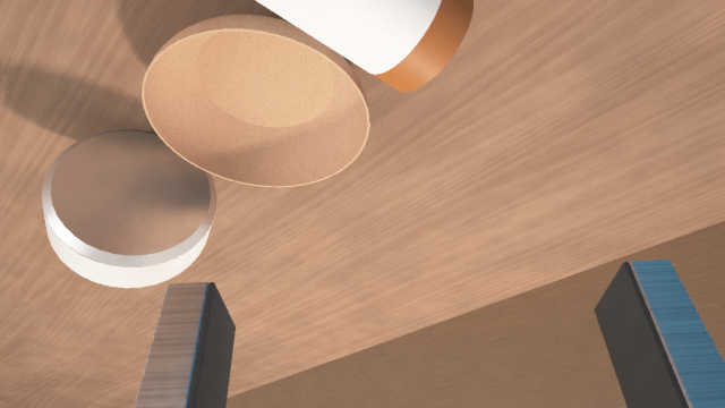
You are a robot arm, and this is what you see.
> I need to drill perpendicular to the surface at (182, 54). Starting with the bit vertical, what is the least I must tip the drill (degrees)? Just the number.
43
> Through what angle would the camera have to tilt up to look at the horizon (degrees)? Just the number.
34
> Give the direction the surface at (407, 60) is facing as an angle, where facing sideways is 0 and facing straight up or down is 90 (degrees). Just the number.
88
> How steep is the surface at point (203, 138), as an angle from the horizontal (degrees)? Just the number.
58
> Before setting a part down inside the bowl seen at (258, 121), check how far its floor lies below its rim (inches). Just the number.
1.1
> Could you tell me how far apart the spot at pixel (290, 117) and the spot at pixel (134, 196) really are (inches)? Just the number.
3.6
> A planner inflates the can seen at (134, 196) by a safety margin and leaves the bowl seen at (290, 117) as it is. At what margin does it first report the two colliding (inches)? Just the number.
0.8
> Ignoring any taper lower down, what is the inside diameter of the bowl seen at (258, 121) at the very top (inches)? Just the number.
3.9
